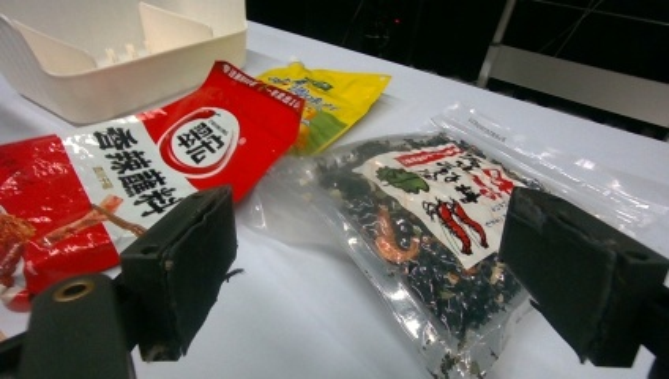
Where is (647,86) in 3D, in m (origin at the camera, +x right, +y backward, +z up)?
(1.231, -1.338, 0.403)

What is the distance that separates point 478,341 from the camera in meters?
0.155

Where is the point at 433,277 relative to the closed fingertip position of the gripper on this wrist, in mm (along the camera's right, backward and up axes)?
(40, -57, -37)

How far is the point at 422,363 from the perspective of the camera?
0.558ft

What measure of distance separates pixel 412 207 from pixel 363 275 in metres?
0.051

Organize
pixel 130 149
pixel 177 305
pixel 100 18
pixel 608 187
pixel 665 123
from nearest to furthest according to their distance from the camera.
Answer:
pixel 177 305
pixel 130 149
pixel 608 187
pixel 100 18
pixel 665 123

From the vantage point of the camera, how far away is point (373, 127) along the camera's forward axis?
352 millimetres

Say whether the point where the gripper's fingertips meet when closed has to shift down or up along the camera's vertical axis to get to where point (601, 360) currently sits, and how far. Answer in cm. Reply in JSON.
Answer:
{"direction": "down", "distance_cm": 2.7}

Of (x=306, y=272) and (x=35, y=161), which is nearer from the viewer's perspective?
(x=306, y=272)

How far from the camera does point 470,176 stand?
248 millimetres

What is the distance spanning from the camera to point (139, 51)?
43.6 cm

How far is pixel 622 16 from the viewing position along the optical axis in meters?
1.294

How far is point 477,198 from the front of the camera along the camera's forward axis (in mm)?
225

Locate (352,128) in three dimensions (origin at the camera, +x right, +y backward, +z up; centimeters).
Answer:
(1.9, -34.4, 6.0)

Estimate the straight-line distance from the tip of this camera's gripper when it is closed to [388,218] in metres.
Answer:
0.085

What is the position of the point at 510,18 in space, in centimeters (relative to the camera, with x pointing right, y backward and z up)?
(76.5, -147.6, 73.9)

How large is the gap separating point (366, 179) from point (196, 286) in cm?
16.2

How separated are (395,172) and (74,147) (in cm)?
23.0

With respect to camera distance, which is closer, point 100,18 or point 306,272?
point 306,272

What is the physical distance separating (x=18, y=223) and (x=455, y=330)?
0.783ft

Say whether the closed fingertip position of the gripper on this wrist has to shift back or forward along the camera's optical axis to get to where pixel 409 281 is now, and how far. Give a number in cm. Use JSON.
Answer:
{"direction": "forward", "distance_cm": 5.5}

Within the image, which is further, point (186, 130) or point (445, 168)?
point (186, 130)

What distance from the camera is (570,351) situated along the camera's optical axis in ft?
0.593

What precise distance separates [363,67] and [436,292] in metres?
0.390

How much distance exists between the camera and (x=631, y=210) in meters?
0.280

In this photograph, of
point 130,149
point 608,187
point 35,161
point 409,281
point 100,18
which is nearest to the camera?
point 409,281

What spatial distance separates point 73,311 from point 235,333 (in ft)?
0.440
